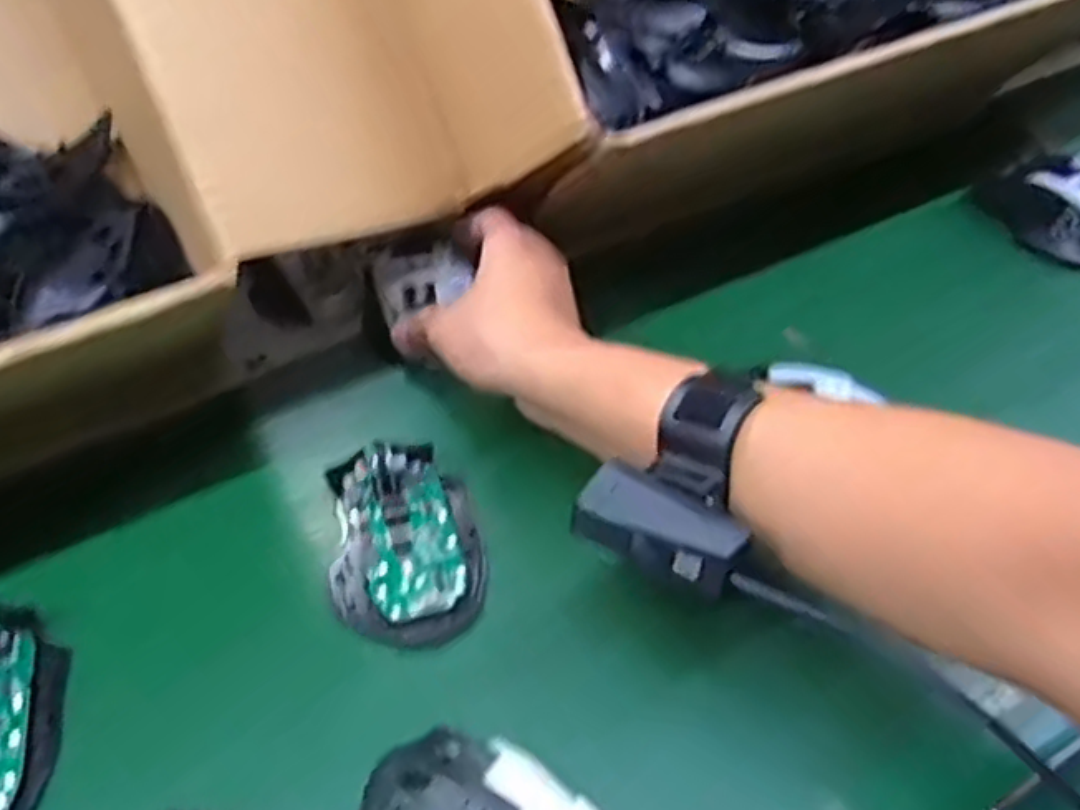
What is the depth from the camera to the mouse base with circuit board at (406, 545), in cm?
44.8
